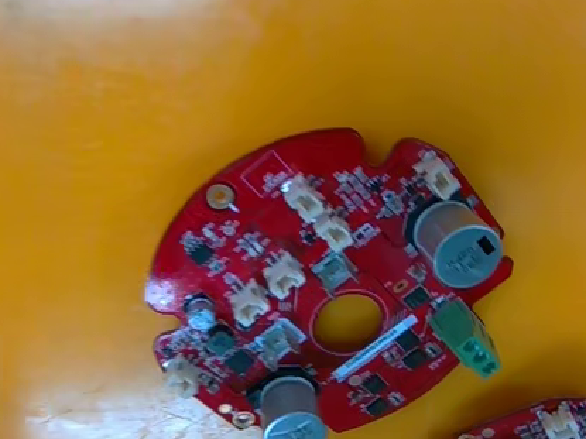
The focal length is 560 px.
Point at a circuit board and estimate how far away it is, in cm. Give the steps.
Pixel: (247, 274)
Endpoints: (180, 381), (467, 181)
Span in pixels = sqrt((467 - 180)^2 + (381 - 181)^2) = 350 px
Physical span: about 8.7 cm
Depth = focal length * physical span / span in pixels = 560 * 8.7 / 350 = 13.9 cm
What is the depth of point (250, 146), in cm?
13.8
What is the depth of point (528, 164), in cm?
14.2
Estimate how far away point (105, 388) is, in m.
0.16
